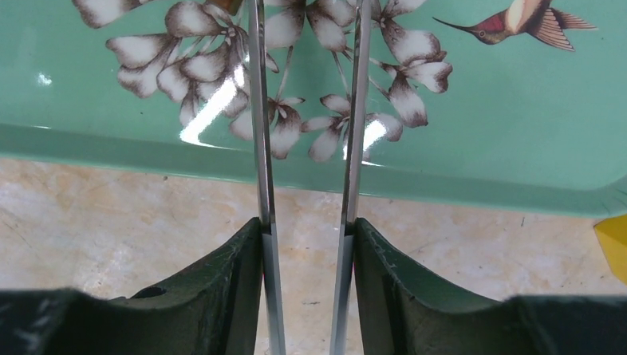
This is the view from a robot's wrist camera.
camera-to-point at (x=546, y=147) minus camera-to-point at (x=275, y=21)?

34 mm

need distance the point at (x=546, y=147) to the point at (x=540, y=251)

76 mm

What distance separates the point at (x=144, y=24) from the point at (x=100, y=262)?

140 mm

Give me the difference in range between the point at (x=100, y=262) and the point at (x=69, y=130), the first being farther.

33 mm

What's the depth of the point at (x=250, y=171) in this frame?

182 mm

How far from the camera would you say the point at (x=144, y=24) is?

158 mm

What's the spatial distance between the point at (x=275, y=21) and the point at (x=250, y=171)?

74 mm

